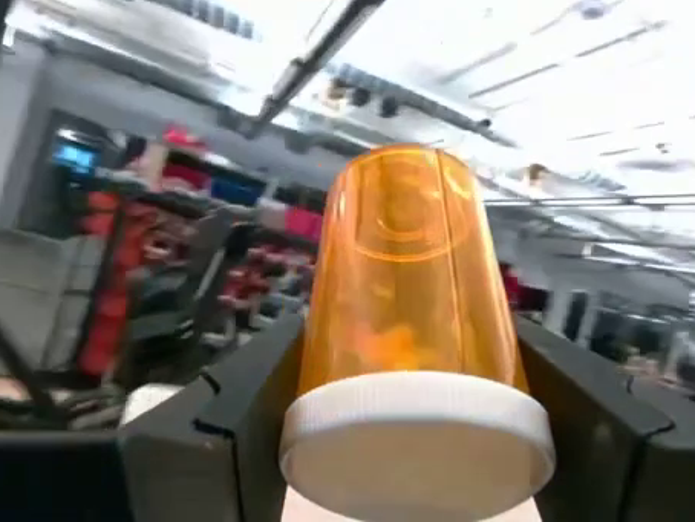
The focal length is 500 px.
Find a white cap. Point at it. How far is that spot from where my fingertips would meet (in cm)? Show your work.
Where the fingertips would meet: pixel (396, 332), depth ≈ 10.9 cm
White cap: pixel (415, 429), depth ≈ 6.8 cm
Ahead = object depth − fingertip depth = 6.8 − 10.9 = -4.1 cm
Right of the fingertips ≈ -0.1 cm
Down from the fingertips ≈ 0.7 cm
Straight-line distance = √(ahead² + right² + down²) = √((-4.1)² + (-0.1)² + 0.7²) = 4.2 cm
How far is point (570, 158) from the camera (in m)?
4.519
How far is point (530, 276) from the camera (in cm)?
466.6
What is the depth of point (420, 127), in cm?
450.4
